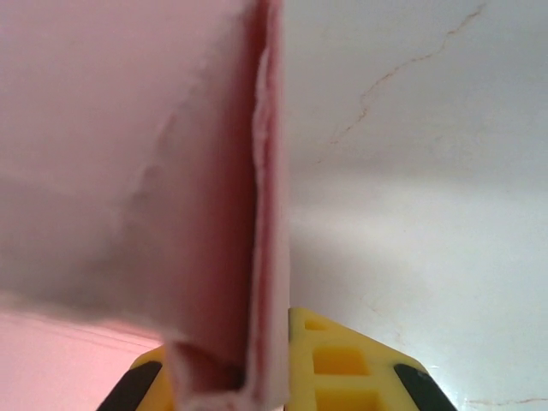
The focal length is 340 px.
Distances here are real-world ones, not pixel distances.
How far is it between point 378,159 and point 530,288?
90 mm

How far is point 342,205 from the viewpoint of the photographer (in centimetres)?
17.0

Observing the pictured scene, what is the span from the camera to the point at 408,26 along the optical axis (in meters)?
0.157

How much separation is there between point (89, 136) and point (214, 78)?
77 mm

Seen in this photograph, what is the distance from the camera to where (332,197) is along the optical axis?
17.1cm

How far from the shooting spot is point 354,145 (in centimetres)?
16.7

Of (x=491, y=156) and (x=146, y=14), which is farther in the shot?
(x=146, y=14)

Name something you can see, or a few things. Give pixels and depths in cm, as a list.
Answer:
- box (128, 170): 17.6 cm

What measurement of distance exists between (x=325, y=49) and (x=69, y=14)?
151 millimetres

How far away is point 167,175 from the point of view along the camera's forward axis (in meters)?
0.170

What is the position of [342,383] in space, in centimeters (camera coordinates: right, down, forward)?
(1.2, 3.0, 5.7)

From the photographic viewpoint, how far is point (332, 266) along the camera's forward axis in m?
0.174

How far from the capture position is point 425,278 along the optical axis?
163 millimetres

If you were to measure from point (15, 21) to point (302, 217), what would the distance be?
8.19 inches

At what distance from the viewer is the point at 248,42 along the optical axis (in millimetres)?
173

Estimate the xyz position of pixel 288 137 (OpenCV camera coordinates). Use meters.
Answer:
(0.009, -0.035, 0.175)

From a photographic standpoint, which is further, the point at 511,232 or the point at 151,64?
the point at 151,64
